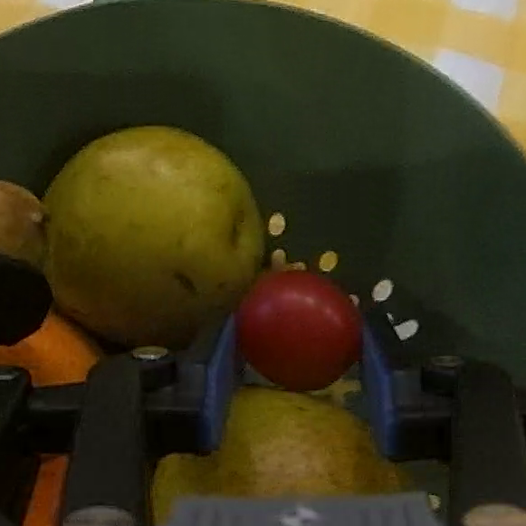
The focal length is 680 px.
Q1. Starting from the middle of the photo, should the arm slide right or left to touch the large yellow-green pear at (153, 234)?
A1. left

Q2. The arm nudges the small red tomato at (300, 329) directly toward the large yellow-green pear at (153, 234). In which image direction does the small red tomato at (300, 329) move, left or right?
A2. left

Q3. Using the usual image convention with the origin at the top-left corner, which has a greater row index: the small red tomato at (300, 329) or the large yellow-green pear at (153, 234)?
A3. the small red tomato

